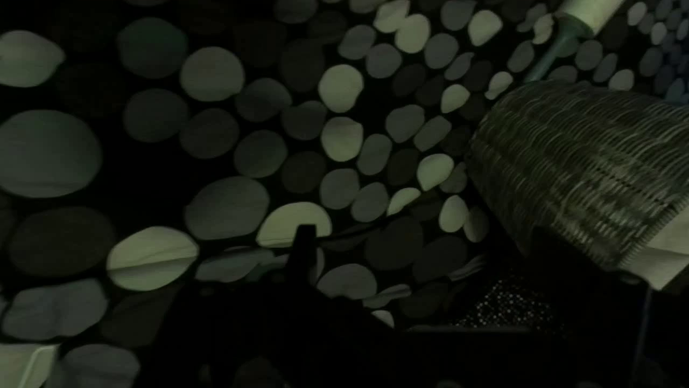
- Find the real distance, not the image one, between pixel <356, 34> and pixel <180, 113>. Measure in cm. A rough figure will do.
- roughly 19 centimeters
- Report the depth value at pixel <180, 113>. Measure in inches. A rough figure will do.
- The depth is 15 inches.
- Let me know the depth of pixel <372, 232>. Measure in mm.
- I'd estimate 517 millimeters.
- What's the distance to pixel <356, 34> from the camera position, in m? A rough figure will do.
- The camera is 0.41 meters from pixel <356, 34>.
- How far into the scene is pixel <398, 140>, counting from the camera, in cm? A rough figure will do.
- Somewhere near 48 centimeters.
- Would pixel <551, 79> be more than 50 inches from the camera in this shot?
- Nope
